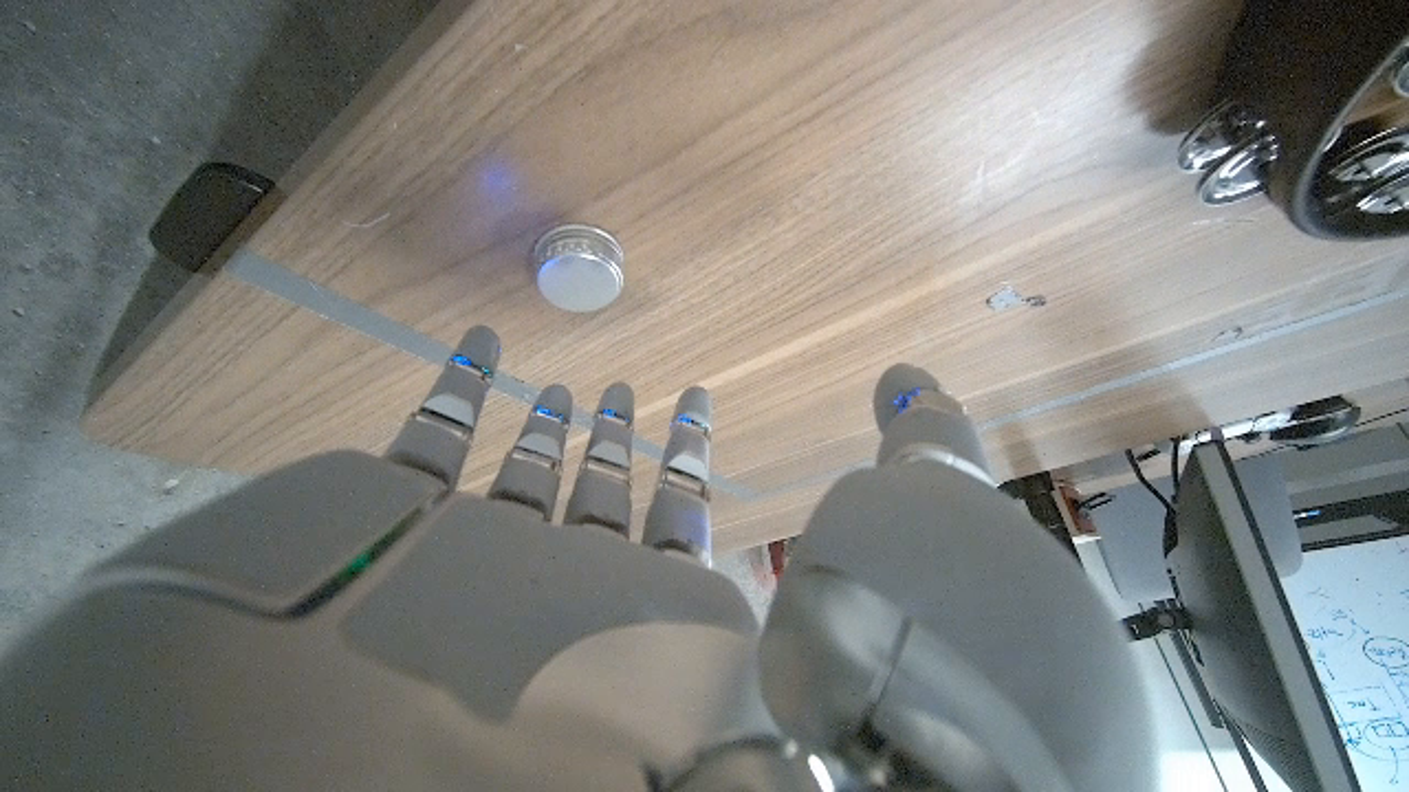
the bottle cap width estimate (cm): 3.5
